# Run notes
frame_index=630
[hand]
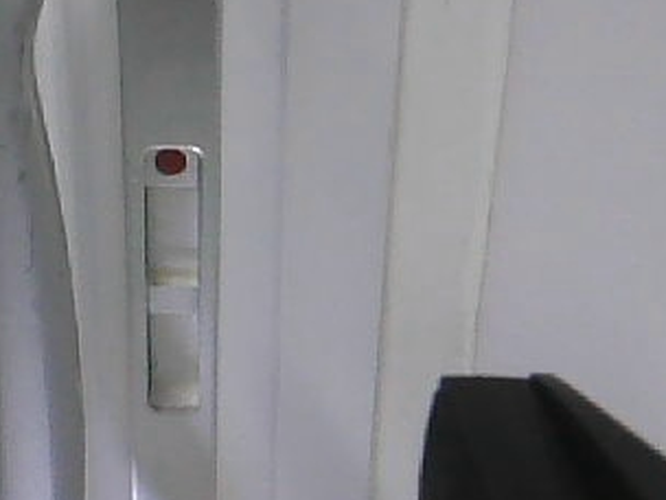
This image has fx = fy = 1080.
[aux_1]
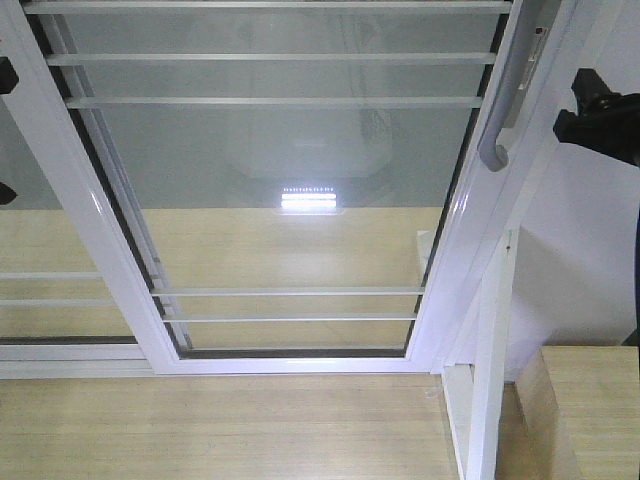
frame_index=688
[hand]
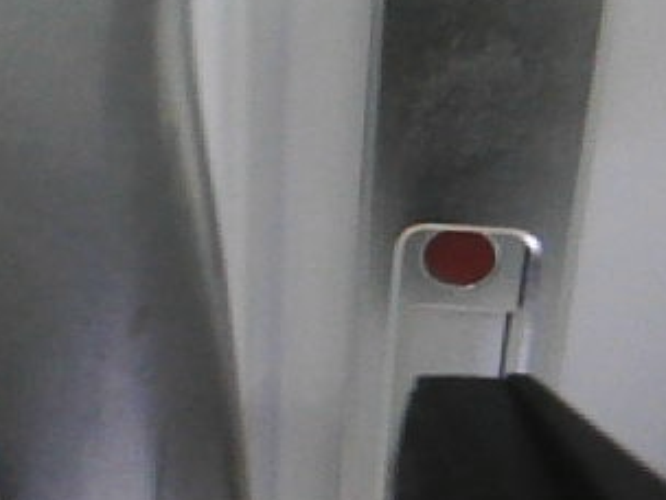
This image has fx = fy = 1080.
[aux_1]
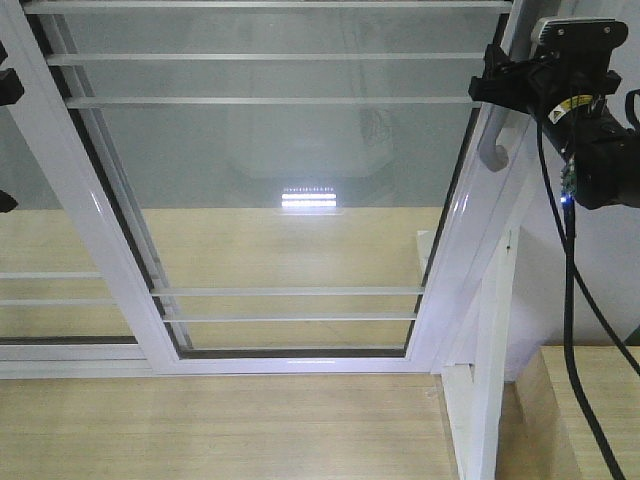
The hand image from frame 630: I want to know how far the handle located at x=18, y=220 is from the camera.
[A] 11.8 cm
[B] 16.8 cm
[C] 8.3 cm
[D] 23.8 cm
[D]
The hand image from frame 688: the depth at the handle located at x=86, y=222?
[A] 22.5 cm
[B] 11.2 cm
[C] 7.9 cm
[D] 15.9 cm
[C]
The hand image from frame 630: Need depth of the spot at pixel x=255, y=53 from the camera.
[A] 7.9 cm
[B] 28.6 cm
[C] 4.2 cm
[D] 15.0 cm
[B]
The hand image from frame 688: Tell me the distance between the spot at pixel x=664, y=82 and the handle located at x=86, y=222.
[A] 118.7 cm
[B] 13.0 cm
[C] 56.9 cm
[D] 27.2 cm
[B]
